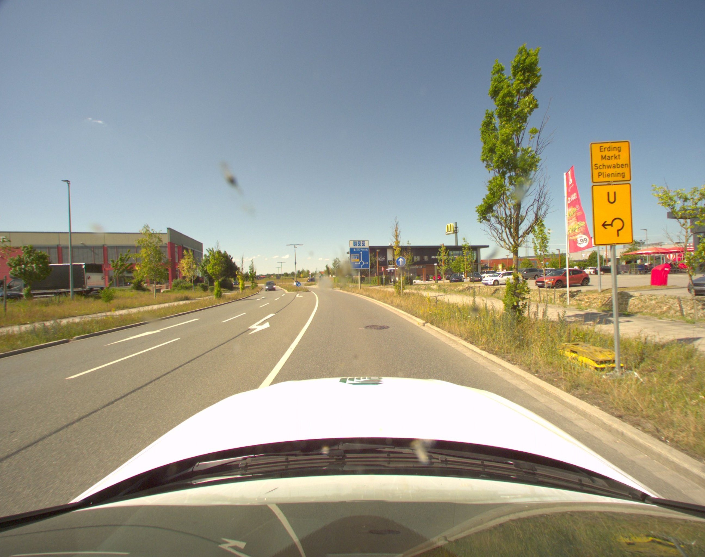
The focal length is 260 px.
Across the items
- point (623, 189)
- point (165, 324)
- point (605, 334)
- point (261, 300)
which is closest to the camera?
point (623, 189)

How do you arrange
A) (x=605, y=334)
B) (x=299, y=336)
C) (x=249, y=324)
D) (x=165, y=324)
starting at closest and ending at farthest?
(x=605, y=334) → (x=299, y=336) → (x=249, y=324) → (x=165, y=324)

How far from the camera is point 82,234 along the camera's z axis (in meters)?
49.9

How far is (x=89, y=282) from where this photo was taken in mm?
25240

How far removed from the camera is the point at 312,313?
38.8 ft

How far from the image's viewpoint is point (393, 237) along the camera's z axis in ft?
51.8

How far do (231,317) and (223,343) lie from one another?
5.67 m

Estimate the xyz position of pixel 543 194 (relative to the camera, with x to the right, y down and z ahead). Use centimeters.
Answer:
(398, -173, 564)

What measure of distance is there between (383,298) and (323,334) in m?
10.0

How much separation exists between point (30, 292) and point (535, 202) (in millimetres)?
32439

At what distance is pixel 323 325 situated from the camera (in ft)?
28.8

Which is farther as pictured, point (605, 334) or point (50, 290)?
point (50, 290)

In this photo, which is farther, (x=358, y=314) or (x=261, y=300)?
(x=261, y=300)

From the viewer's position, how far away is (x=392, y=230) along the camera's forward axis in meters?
17.3

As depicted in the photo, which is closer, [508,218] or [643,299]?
[508,218]

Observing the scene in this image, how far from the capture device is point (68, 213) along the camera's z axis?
928 inches

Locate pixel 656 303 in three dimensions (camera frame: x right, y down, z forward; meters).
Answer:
(14.99, 1.33, 13.22)

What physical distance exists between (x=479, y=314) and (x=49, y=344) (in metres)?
12.0

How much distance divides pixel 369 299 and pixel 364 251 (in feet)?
46.6

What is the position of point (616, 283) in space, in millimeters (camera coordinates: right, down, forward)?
(21712, 553, 22111)

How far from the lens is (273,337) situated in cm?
716

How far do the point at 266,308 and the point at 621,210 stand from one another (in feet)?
49.8

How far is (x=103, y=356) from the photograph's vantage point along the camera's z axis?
5.90 m
